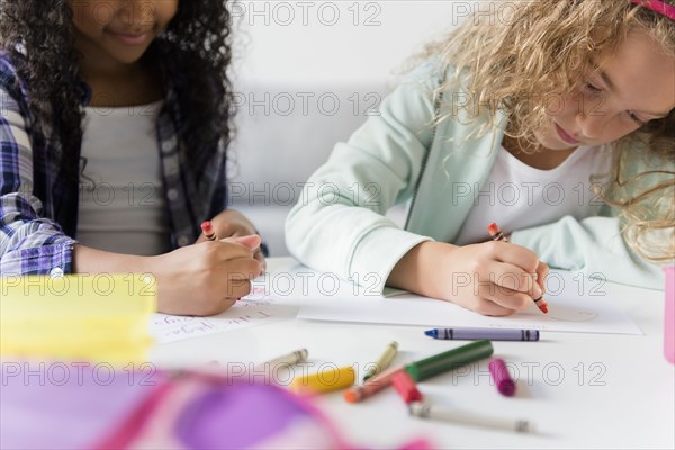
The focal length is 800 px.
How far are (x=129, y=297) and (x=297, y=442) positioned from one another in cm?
20

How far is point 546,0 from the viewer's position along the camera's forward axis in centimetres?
96

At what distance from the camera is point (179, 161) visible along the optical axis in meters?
1.19

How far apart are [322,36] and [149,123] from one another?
0.74m

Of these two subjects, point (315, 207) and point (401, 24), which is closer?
point (315, 207)

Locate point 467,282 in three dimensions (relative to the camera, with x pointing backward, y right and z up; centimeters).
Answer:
(-80, 13, -6)

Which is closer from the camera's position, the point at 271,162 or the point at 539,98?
the point at 539,98

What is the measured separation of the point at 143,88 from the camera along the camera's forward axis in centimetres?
119

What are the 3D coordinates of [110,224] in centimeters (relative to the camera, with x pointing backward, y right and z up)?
(-115, -33, 0)

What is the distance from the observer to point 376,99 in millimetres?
1665

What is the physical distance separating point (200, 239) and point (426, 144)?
1.09 feet

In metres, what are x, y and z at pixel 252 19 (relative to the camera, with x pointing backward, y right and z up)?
(-1.77, -0.19, 0.46)

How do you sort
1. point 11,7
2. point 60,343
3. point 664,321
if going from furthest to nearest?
1. point 11,7
2. point 664,321
3. point 60,343

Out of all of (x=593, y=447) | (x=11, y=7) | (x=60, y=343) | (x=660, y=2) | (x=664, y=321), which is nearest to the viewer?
(x=60, y=343)

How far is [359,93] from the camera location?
1.66 metres

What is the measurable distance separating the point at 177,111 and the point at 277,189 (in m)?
0.48

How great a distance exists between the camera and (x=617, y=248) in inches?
38.9

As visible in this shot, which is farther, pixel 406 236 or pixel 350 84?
pixel 350 84

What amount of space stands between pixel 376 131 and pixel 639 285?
0.38 meters

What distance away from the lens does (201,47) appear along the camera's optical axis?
4.09 ft

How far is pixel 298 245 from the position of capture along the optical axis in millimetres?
975

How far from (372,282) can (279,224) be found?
0.71 metres

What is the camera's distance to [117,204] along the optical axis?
115 centimetres
